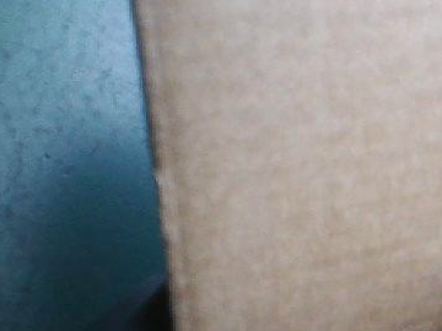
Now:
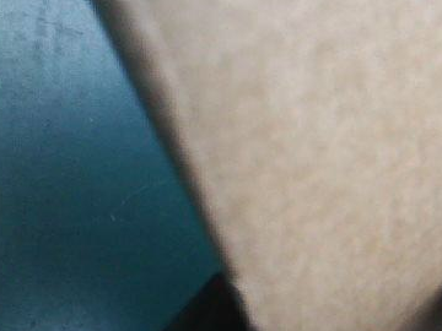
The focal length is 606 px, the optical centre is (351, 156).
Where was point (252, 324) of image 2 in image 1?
on the gripper
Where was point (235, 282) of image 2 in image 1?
on the gripper
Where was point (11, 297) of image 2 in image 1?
out of view
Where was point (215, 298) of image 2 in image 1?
on the gripper
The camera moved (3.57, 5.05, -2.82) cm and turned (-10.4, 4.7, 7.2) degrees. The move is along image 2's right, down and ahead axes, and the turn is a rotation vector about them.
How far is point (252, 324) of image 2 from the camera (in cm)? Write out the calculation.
In image 1: it moves with the camera, so can't triangulate
Estimated depth ~ 8.0 cm
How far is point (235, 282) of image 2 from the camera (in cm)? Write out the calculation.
In image 1: it moves with the camera, so can't triangulate
Estimated depth ~ 7.4 cm
